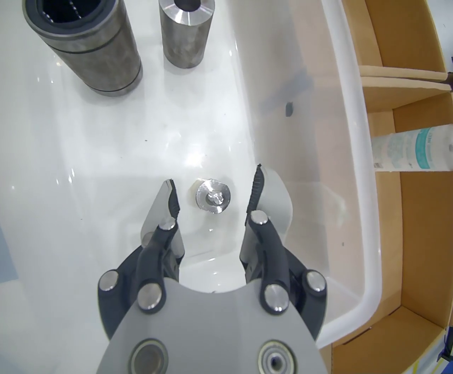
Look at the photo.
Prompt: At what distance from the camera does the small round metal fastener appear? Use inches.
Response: The small round metal fastener sits about 4.7in away.

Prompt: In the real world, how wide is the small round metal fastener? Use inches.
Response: Something like 1.0in.

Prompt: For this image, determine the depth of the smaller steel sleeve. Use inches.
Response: Approximately 4.4in.

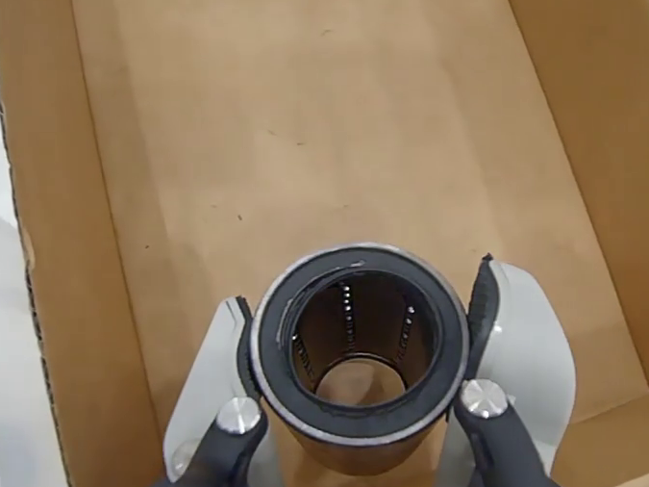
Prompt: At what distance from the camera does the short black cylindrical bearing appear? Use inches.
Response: The short black cylindrical bearing sits about 3.9in away.

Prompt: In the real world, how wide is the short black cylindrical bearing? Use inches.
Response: Something like 1.9in.

